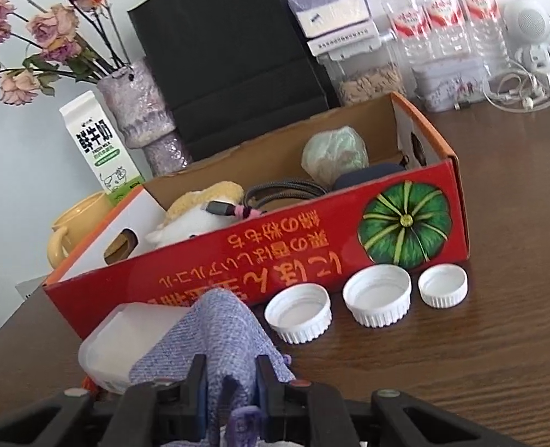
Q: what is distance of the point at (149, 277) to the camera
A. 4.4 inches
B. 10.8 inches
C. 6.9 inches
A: B. 10.8 inches
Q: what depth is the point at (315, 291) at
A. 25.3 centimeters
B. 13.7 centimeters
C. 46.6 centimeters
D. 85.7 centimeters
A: A. 25.3 centimeters
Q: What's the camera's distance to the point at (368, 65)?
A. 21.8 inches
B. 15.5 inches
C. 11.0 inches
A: A. 21.8 inches
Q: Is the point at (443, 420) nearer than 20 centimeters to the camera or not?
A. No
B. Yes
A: B. Yes
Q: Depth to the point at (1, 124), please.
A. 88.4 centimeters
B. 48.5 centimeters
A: A. 88.4 centimeters
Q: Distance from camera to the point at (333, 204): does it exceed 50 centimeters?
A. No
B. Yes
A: A. No
